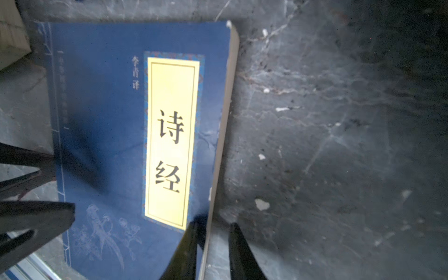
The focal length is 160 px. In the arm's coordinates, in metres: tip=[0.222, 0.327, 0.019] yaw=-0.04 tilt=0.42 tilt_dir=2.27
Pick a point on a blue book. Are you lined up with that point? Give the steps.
Blue book: at (101, 121)
Where the gripper would land: (217, 220)
Gap right in the image ≈ -0.073 m
Gap up in the image ≈ 0.060 m
Image right, in the arm's axes = (cos(yaw), sin(yaw)) = (cos(-0.04), sin(-0.04)) = (0.999, -0.040)
Image up, in the arm's axes = (-sin(yaw), cos(yaw)) = (0.040, 0.999)
Move = gap right × image right + gap up × image up = -0.073 × (0.999, -0.040) + 0.060 × (0.040, 0.999) = (-0.071, 0.063) m
Target = tip + move = (0.222, 0.327) + (-0.071, 0.063) = (0.151, 0.390) m
Length of the move = √((-0.071)² + 0.063²) = 0.095 m
Lined up (within 0.02 m)? 0.095 ≥ 0.02, so no
